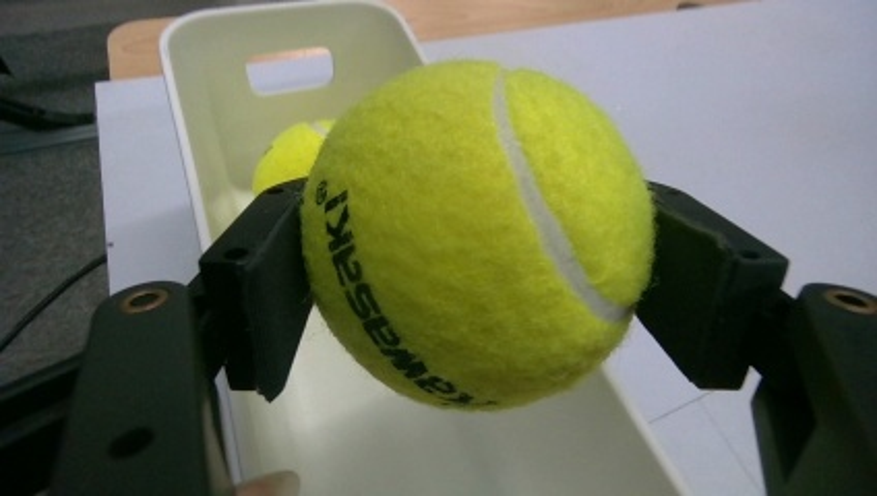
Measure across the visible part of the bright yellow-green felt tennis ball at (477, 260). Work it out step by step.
Real size: about 5.2 cm
Edge pixels: (477, 63), (477, 408)
Apparent size = 408 - 63 = 345 px
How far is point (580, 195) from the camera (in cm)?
5.8
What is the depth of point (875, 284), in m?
0.280
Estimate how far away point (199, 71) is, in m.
0.197
